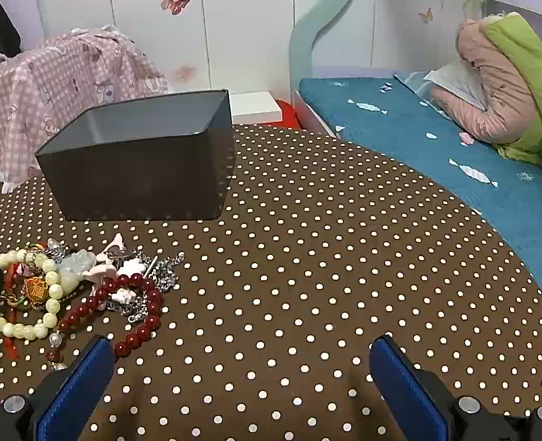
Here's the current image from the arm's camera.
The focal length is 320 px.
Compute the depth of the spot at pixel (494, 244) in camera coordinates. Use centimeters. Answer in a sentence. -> It's roughly 20.0 centimeters from the lens.
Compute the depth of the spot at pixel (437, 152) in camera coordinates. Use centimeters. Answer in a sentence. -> It's roughly 90.0 centimeters from the lens.
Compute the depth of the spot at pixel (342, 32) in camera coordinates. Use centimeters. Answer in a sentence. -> It's roughly 129.9 centimeters from the lens.
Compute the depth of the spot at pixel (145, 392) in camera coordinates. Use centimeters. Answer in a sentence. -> It's roughly 12.9 centimeters from the lens.
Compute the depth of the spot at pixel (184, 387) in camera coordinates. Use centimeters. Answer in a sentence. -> It's roughly 13.2 centimeters from the lens.
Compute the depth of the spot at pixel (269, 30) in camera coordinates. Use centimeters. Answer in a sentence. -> It's roughly 126.9 centimeters from the lens.
